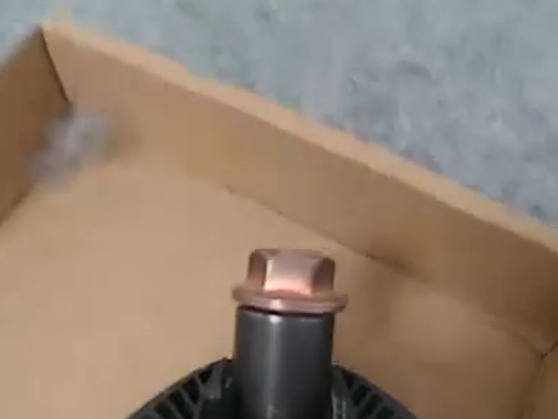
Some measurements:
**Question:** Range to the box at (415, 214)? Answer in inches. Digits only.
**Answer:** 6.2

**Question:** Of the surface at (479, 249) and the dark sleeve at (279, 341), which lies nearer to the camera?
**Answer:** dark sleeve at (279, 341)

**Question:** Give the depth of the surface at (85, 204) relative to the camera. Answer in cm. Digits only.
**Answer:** 20.2

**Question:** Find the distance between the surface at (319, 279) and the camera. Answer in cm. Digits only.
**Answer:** 11.8

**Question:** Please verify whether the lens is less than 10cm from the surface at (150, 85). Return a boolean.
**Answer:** False

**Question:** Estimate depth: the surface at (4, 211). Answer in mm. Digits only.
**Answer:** 200

